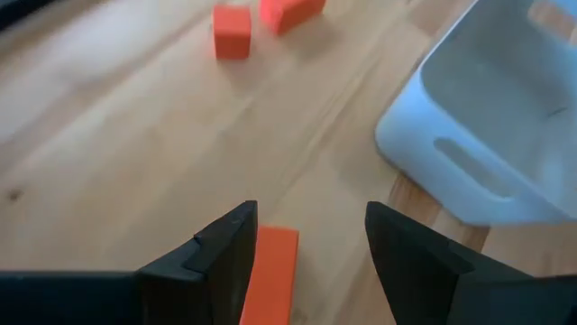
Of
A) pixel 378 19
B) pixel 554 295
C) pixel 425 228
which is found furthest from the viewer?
pixel 378 19

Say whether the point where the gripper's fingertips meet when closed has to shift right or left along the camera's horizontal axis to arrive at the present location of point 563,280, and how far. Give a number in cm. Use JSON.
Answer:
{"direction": "right", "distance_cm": 2.8}

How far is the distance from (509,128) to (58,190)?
0.388 m

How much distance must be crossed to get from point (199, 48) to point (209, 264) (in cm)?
23.9

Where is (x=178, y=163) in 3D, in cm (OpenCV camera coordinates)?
(-8.4, -0.1, 21.9)

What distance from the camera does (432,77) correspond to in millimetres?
290

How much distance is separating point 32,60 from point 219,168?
169 millimetres

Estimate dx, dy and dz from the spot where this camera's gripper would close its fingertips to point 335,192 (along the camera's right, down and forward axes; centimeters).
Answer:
(2.6, 0.3, 12.3)

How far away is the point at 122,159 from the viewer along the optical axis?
213 mm

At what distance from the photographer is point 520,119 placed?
0.950 ft

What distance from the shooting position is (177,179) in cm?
21.5

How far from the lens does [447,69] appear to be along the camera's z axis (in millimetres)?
297

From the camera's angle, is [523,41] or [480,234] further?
[523,41]

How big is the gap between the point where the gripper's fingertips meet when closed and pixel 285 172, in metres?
0.123

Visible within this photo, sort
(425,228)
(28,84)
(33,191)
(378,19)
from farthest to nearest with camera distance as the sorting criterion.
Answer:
(378,19)
(28,84)
(33,191)
(425,228)

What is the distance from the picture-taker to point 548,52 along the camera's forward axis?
0.901ft

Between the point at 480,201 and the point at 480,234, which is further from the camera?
the point at 480,234

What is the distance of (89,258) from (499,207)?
0.914ft

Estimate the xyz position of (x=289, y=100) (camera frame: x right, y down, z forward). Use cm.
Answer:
(-0.1, -5.6, 25.3)

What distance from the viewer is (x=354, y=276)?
8.41 inches

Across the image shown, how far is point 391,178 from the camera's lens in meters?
0.245

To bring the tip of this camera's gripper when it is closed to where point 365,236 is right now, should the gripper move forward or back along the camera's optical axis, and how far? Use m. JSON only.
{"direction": "forward", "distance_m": 0.115}

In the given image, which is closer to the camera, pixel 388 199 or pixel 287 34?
pixel 388 199

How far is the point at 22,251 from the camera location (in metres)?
0.184

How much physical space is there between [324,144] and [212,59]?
12.3 centimetres

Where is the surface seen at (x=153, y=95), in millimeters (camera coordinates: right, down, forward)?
(-110, -56, 234)

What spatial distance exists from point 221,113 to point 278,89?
5.4 cm
